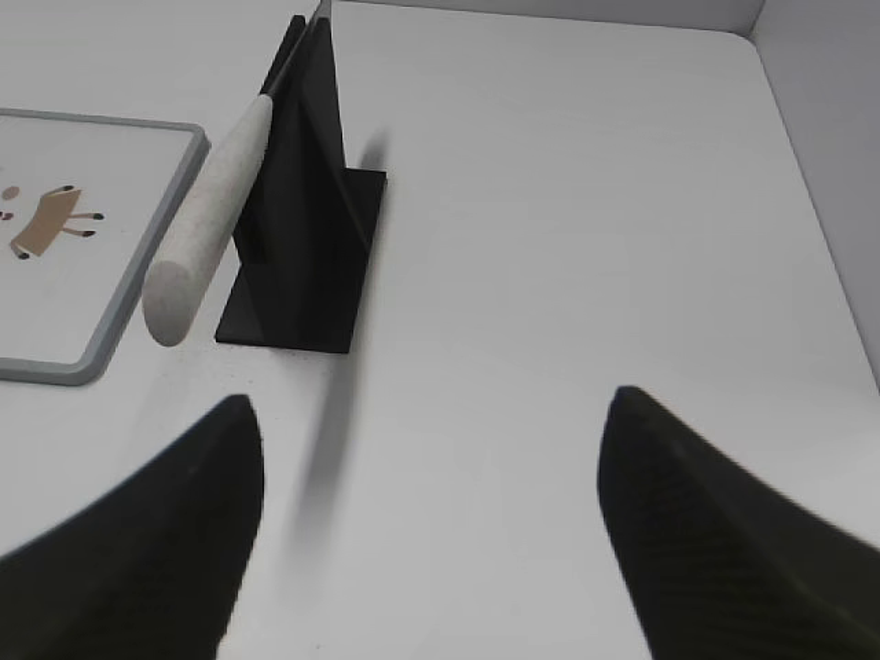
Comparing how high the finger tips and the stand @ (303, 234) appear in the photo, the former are lower.
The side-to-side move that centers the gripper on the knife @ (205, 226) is 82 millimetres to the left.
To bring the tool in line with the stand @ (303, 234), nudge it left.
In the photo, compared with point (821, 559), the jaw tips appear higher.
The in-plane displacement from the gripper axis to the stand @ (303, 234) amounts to 69 millimetres to the left and 47 millimetres down.
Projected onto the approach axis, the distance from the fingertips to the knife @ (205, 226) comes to 140 millimetres.
